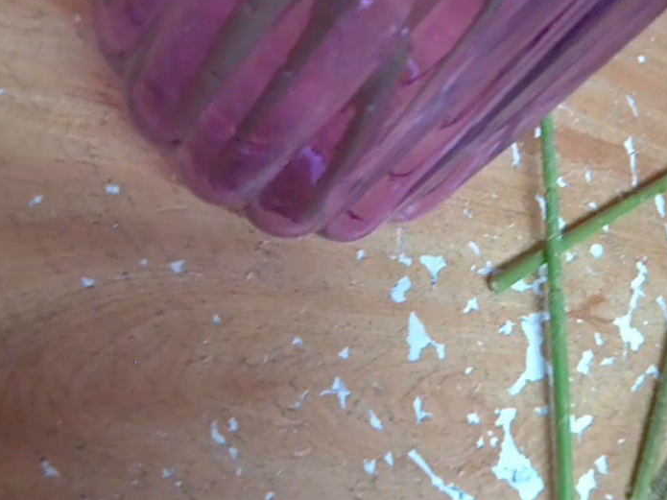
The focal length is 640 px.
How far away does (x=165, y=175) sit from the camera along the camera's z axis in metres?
0.182

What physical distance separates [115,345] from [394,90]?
0.093m

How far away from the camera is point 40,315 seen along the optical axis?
0.163 m

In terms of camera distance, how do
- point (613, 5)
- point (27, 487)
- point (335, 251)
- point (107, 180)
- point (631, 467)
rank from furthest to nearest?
point (631, 467) > point (335, 251) > point (107, 180) > point (27, 487) > point (613, 5)

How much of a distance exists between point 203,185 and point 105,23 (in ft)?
0.138

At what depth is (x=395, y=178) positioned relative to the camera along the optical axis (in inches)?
5.70

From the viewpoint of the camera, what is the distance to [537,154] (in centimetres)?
24.3

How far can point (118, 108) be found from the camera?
0.592 feet

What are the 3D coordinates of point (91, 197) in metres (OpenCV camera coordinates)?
(-0.057, -0.012, 0.173)

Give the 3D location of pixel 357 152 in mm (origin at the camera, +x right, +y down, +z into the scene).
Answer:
(6, -19, 137)

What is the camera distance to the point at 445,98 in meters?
0.119

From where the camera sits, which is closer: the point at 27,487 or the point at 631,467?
the point at 27,487

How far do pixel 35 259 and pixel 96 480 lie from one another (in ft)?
0.164

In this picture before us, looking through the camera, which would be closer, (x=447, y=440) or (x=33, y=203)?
(x=33, y=203)

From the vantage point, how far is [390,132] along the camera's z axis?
13.0 centimetres

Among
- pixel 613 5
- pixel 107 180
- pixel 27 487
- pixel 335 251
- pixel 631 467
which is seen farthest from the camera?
pixel 631 467

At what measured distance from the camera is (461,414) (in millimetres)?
206

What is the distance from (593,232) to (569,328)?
4.1 centimetres

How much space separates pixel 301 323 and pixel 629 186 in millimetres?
164

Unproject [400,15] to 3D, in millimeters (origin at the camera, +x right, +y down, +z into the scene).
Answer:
(13, -37, 112)

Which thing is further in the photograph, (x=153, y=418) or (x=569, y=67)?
(x=153, y=418)

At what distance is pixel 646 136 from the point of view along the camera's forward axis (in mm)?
277

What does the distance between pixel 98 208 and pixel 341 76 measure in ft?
0.257
